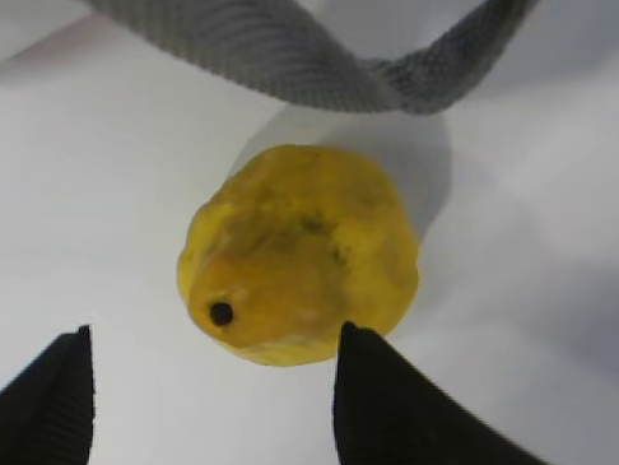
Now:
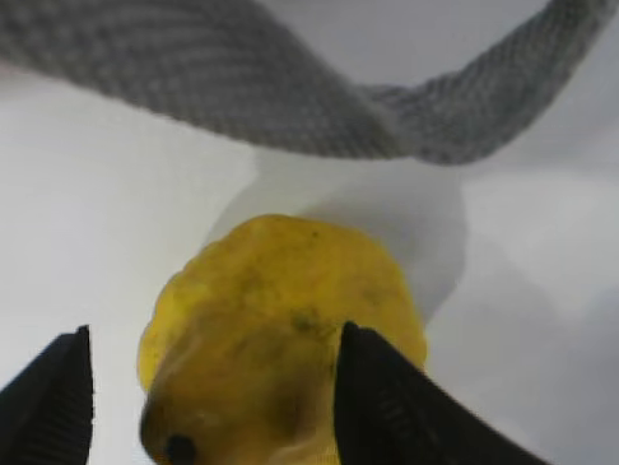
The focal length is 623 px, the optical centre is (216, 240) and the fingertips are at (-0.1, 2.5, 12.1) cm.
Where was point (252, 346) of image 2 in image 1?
[271, 240]
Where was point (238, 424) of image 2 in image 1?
[265, 292]
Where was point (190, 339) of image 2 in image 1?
[220, 241]
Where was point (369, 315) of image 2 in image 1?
[367, 216]
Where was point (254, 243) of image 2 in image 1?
[267, 169]
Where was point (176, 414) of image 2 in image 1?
[215, 288]
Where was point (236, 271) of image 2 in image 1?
[253, 190]
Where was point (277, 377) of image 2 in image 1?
[292, 261]
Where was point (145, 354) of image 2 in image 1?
[183, 269]
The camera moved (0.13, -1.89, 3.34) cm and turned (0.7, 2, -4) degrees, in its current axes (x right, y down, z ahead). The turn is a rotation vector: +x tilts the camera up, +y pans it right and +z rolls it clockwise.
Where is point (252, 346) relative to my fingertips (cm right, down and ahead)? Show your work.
In image 1: (271, 240)
Lens distortion: small
With the camera's turn undone = (271, 240) rotated by (-0.7, -2, 4) degrees = (249, 251)
Disparity in y = 251 - 346 = -95 px
Pixels from centre = 251 - 240 = 11 px
Depth = (focal length * move down - pixels from centre * move ahead) / disparity = (623 * (-1.89) - 11 * 3.34) / (-95) = (-1177.47 - 36.74) / (-95) = -1214.21 / (-95) = 12.8 cm
Right of the camera = (x - centre x) * depth / focal length = (252 - 216) * 12.8 / 623 = 0.7 cm
Down from the camera = (y - centre y) * depth / focal length = (346 - 240) * 12.8 / 623 = 2.2 cm
Offset = (right, down, depth) - fingertips = (0.7, 2.2, 12.8) - (-0.1, 2.5, 12.1) = (0.8, -0.3, 0.7) cm
Would closing now pinch that exact spot? maybe
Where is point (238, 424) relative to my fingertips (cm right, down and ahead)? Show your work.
In image 1: (265, 292)
Lens distortion: small
With the camera's turn undone = (265, 292) rotated by (-0.7, -2, 4) degrees = (239, 302)
Disparity in y = 302 - 424 = -122 px
Pixels from centre = 302 - 240 = 62 px
Depth = (focal length * move down - pixels from centre * move ahead) / disparity = (623 * (-1.89) - 62 * 3.34) / (-122) = (-1177.47 - 207.08) / (-122) = -1384.55 / (-122) = 11.3 cm
Right of the camera = (x - centre x) * depth / focal length = (238 - 216) * 11.3 / 623 = 0.4 cm
Down from the camera = (y - centre y) * depth / focal length = (424 - 240) * 11.3 / 623 = 3.3 cm
Offset = (right, down, depth) - fingertips = (0.4, 3.3, 11.3) - (-0.1, 2.5, 12.1) = (0.5, 0.8, -0.8) cm
Would closing now pinch that exact spot? yes
